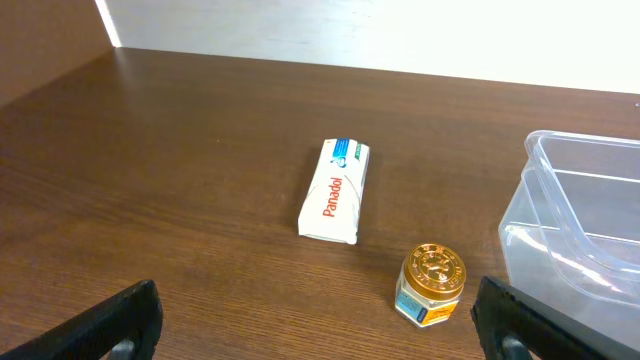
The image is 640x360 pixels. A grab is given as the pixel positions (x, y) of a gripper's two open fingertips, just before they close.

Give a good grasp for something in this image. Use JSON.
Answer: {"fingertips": [[302, 188], [371, 198]]}

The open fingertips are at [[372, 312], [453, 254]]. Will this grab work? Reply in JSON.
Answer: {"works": true}

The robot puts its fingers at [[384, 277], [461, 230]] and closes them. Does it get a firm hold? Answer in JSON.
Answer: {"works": false, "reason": "blocked"}

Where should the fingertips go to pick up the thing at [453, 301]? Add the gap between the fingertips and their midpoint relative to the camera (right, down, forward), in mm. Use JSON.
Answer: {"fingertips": [[385, 271], [470, 315]], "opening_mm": 63, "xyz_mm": [75, 80, 232]}

